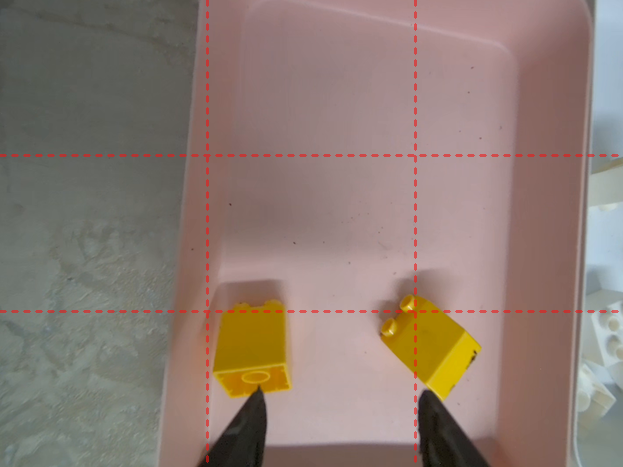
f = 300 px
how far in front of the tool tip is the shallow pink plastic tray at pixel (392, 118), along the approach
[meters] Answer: 0.121
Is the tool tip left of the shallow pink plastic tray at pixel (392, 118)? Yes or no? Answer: yes
